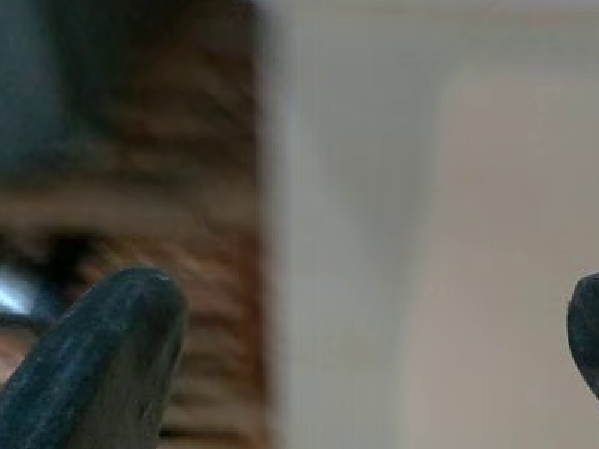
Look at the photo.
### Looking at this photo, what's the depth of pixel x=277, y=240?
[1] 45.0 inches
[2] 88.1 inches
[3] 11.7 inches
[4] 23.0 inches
3

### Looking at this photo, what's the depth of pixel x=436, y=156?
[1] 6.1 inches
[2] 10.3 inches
2

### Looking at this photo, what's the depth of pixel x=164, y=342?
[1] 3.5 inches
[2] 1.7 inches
1

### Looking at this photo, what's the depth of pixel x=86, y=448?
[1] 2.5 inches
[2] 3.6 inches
1

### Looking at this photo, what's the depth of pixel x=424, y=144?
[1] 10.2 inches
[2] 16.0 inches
1

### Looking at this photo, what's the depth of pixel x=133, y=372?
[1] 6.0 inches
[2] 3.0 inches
2

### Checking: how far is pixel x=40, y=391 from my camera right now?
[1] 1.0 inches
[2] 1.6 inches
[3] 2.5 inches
3

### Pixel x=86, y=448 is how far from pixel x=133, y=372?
0.6 inches

